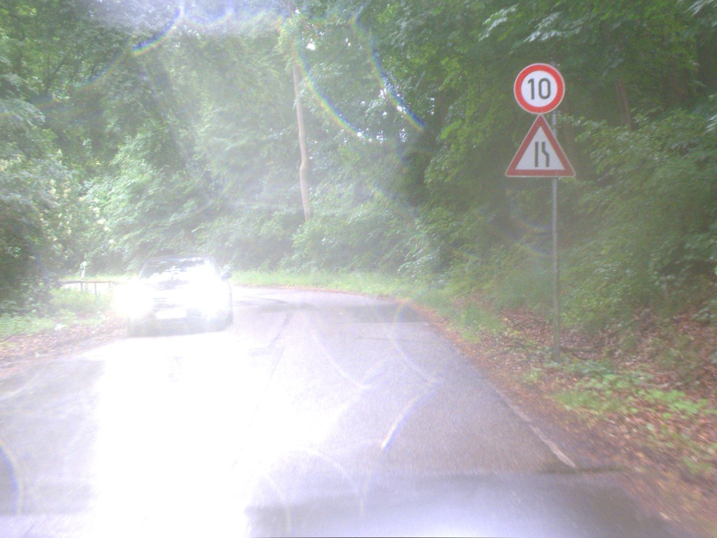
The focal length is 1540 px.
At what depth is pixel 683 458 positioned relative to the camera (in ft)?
34.9

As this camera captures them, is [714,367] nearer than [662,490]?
No

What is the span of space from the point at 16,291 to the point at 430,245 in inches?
765

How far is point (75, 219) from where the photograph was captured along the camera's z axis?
35145 millimetres

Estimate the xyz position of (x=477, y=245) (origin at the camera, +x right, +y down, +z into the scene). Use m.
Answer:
(3.78, -0.76, 48.60)

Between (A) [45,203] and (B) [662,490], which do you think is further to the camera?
(A) [45,203]

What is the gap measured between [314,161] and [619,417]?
191 feet

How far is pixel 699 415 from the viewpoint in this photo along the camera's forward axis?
523 inches

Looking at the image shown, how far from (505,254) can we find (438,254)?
18.8 ft

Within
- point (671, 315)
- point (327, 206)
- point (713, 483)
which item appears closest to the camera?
point (713, 483)

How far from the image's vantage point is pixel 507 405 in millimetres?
14562

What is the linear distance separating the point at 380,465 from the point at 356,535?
2.59m

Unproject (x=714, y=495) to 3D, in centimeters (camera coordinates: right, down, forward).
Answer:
(207, 130, 890)

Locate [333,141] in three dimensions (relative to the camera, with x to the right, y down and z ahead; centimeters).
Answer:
(-119, -591, 7201)

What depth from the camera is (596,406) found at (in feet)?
43.7

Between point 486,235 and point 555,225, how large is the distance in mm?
5377

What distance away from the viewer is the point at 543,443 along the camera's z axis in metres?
11.7

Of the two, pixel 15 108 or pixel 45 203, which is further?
pixel 15 108

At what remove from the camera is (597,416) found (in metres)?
13.0

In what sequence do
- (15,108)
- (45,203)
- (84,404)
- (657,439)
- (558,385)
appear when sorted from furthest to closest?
(15,108) → (45,203) → (558,385) → (84,404) → (657,439)

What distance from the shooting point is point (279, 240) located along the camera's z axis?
7518cm

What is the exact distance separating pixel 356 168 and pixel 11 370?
49.4m

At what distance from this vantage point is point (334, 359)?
63.7 feet
